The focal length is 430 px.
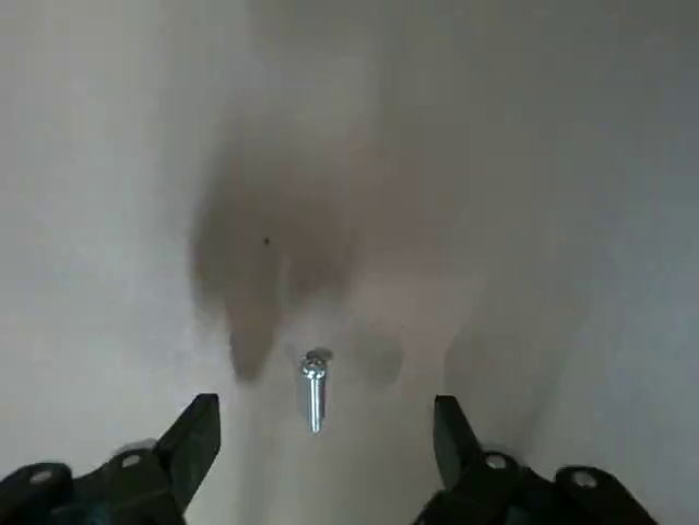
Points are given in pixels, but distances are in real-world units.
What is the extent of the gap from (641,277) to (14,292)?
0.731ft

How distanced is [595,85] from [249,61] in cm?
9.9

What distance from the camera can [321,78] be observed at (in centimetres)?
12.2

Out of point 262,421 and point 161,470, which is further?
point 262,421

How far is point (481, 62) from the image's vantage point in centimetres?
11.8

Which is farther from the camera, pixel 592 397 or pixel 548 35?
pixel 592 397

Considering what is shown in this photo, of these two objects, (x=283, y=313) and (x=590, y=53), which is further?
(x=283, y=313)

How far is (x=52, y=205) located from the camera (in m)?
0.14

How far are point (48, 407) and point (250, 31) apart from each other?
6.70 inches

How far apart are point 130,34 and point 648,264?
17.5 centimetres

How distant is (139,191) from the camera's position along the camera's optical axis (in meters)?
0.14

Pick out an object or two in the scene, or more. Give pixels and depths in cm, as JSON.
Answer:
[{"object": "long screw", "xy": [315, 388], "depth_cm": 15.9}]

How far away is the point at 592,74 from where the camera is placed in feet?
0.39

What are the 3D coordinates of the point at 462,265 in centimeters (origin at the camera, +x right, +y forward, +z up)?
(3.7, 14.2, 0.1)

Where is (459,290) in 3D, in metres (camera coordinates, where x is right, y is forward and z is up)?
(0.037, 0.145, -0.007)

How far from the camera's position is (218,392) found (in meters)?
0.17

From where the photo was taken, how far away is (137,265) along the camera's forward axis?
149mm

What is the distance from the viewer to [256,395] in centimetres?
16.8
